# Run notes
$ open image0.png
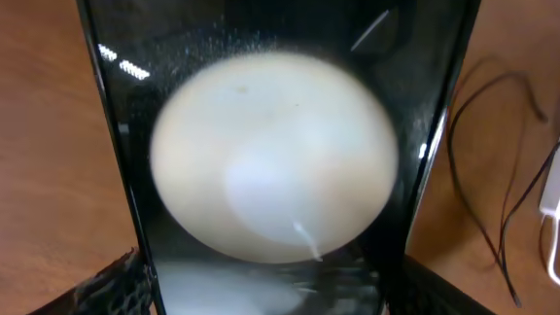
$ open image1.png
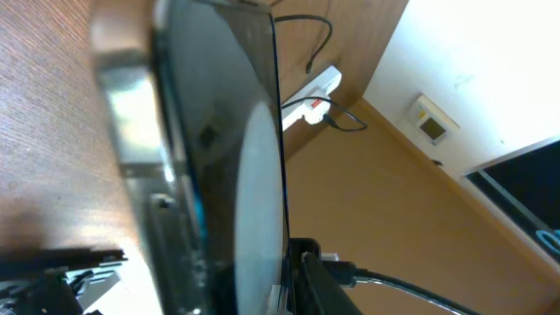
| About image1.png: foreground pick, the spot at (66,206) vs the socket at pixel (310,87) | The spot at (66,206) |
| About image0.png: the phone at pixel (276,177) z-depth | 7.8 centimeters |
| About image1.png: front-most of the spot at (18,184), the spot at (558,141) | The spot at (18,184) |
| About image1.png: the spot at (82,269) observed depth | 45.1 centimeters |
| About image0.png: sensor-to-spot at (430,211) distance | 42.1 centimeters |
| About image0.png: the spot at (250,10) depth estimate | 6.3 centimeters |
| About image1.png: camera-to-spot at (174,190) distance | 4.6 centimeters |
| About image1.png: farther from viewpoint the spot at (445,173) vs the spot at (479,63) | The spot at (445,173) |
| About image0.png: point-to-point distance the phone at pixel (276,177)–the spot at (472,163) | 46.1 centimeters |
